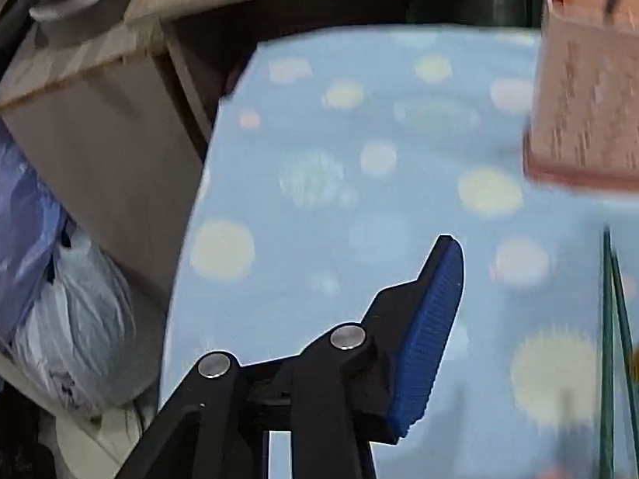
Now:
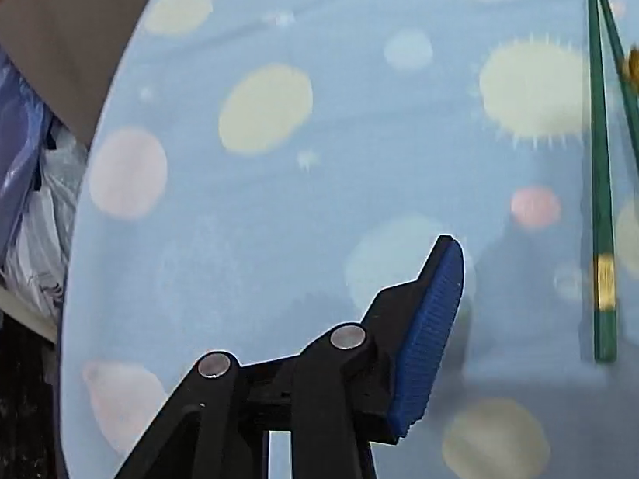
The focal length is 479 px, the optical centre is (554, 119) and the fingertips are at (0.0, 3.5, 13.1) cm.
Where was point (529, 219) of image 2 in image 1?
out of view
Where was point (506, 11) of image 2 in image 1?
[532, 296]
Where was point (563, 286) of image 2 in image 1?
out of view
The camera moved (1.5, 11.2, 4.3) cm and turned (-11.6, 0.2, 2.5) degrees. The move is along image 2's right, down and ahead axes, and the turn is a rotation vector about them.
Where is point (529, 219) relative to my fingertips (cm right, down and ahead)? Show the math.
Same point in image 1: out of view, so can't triangulate
Estimated depth ≈ 18.7 cm
Right of the camera = (x − centre x) × depth ÷ focal length = (529 − 554) × 18.7 ÷ 479 = -1.0 cm
Down from the camera = (y − centre y) × depth ÷ focal length = (219 − 119) × 18.7 ÷ 479 = 3.9 cm
Offset = (right, down, depth) − fingertips = (-1.0, 3.9, 18.7) − (0.0, 3.5, 13.1) = (-1.0, 0.4, 5.6) cm
Between the fingers? no
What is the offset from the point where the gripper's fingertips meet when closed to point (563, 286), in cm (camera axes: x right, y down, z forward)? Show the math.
Same point in image 1: out of view, so can't triangulate
Estimated depth ≈ 17.1 cm
Right of the camera ≈ 0.3 cm
Down from the camera ≈ 6.2 cm
Offset = (right, down, depth) − fingertips = (0.3, 6.2, 17.1) − (0.0, 3.5, 13.1) = (0.3, 2.7, 4.0) cm
Between the fingers? no
